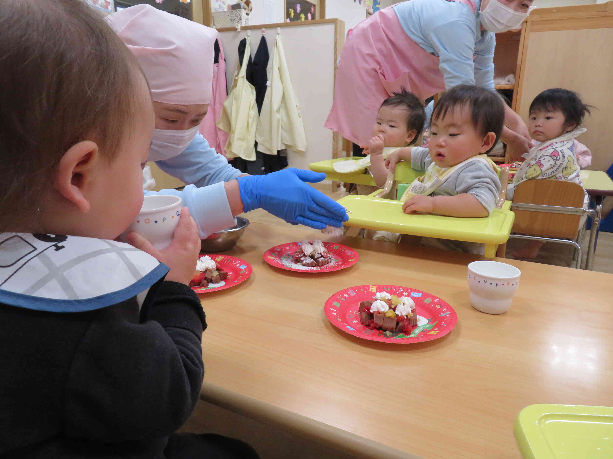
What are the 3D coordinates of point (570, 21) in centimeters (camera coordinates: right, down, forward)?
(210, -166, 327)

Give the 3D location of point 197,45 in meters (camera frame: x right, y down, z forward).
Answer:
(-0.26, -0.43, 0.97)

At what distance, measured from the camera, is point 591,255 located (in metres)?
2.11

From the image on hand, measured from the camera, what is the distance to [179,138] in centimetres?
102

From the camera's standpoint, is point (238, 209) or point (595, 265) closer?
point (238, 209)

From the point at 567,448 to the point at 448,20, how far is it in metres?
1.87

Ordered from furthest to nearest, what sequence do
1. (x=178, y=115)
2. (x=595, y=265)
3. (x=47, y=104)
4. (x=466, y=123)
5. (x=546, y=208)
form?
(x=595, y=265) → (x=546, y=208) → (x=466, y=123) → (x=178, y=115) → (x=47, y=104)

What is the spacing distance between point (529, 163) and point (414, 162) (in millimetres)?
1052

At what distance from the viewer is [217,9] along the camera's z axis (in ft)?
12.9

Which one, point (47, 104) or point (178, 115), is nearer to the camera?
point (47, 104)

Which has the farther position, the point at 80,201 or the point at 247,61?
the point at 247,61

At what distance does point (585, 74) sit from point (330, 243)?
11.2 ft

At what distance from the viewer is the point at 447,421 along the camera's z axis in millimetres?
483

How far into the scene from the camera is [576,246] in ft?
5.94

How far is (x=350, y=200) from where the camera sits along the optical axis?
4.23 feet

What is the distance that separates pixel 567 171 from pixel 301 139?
2161 mm

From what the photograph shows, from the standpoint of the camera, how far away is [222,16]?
3.82m

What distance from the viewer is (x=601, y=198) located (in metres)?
2.13

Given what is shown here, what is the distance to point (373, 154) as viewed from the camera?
190cm

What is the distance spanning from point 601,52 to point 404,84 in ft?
7.03

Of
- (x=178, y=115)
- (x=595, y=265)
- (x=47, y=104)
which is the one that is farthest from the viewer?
(x=595, y=265)

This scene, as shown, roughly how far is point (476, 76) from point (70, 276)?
231cm

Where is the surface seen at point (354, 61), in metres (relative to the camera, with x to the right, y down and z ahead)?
(0.26, -0.91, 2.23)
